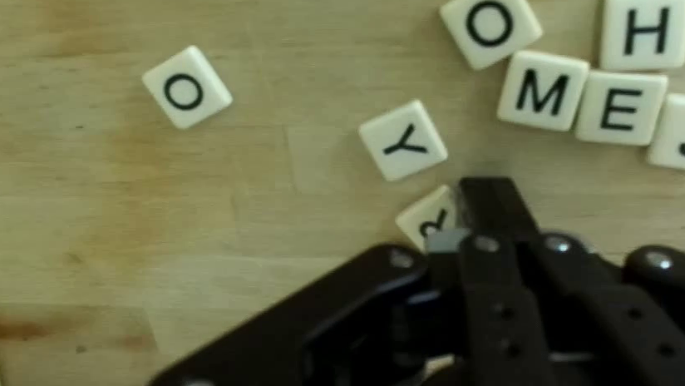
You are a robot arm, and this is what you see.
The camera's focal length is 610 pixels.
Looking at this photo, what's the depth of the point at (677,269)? Its depth is about 114 mm.
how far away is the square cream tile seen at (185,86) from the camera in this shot Approximately 168 mm.
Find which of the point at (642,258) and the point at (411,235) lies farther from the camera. That's the point at (411,235).
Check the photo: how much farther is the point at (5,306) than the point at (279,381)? It's 145 mm deeper.
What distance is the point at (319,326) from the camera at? Approximately 102 mm.
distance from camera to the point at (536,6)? It's roughly 141 mm from the lens.
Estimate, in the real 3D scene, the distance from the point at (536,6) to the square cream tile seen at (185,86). I'd say 94 mm.
